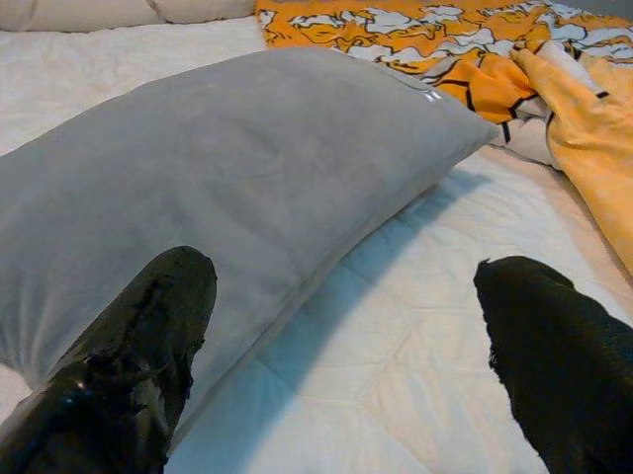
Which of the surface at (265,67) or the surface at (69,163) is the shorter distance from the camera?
the surface at (69,163)
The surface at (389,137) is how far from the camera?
approx. 29.1 cm
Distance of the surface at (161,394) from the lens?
approx. 6.8 cm
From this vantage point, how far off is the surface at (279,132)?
approx. 24.2 cm
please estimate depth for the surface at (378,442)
approx. 24.1 cm
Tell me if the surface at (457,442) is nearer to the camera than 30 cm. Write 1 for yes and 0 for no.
1
